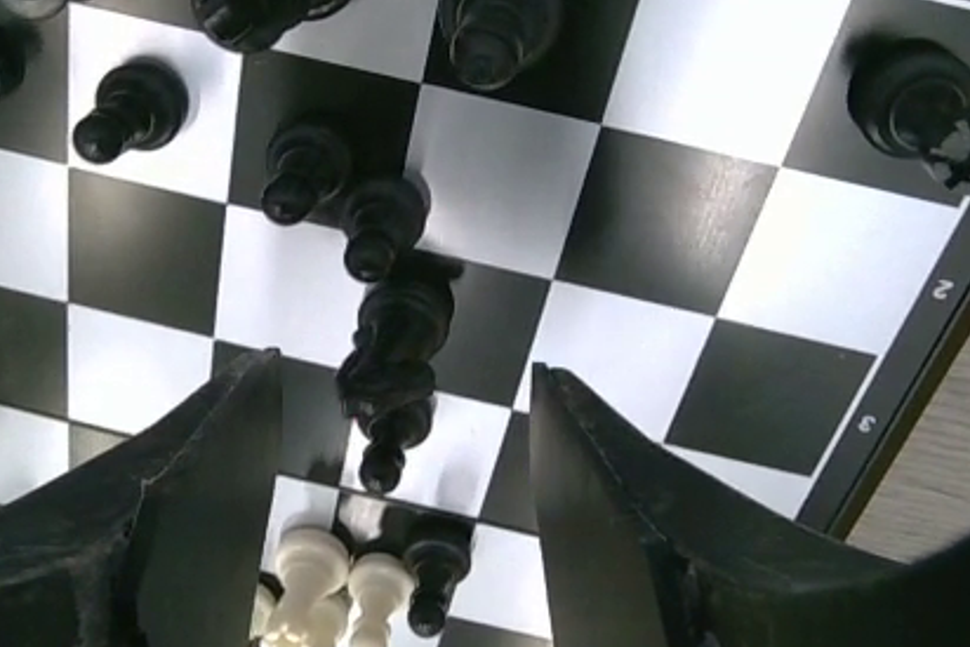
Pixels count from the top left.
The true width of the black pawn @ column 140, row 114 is 14 mm.
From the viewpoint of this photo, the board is 165 mm away.
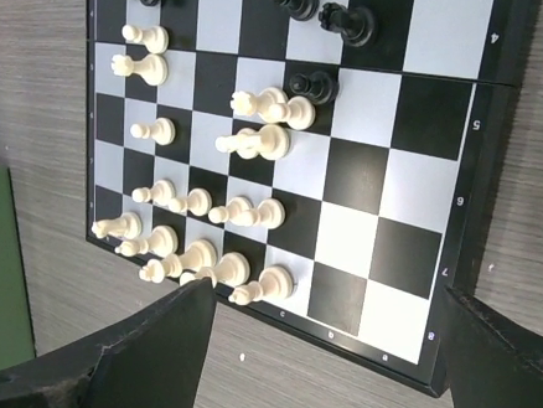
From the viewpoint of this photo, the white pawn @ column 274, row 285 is 253 mm away.
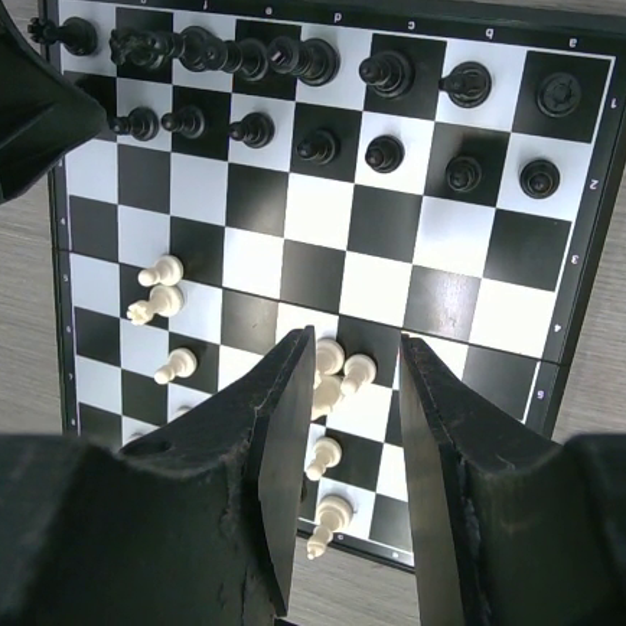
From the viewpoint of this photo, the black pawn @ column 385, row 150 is 239 mm away.
